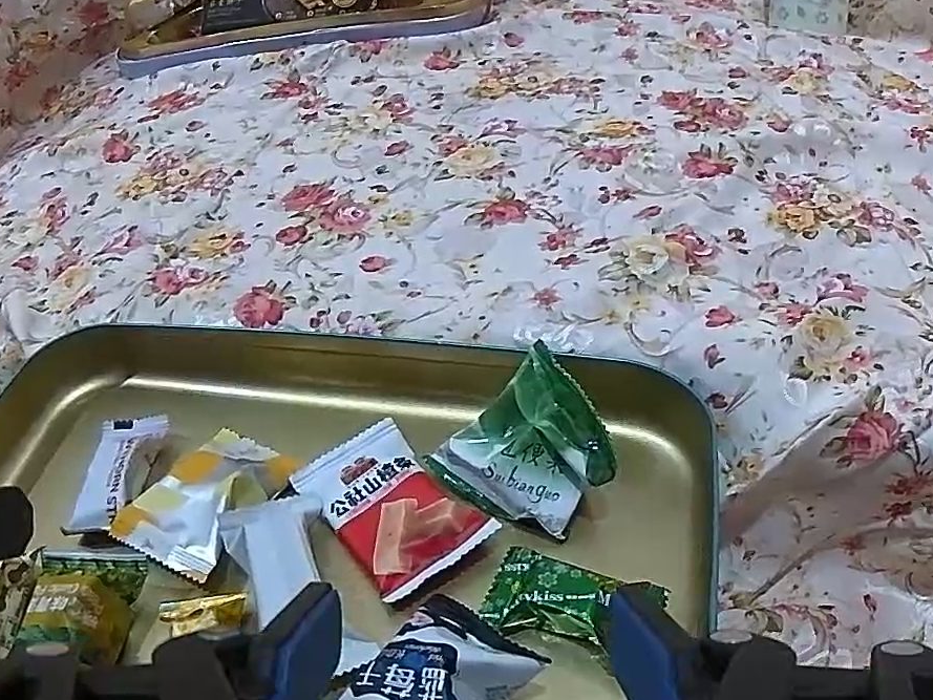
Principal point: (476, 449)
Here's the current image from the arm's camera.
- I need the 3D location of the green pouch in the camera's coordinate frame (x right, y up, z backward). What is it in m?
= [0.018, -0.017, -0.280]
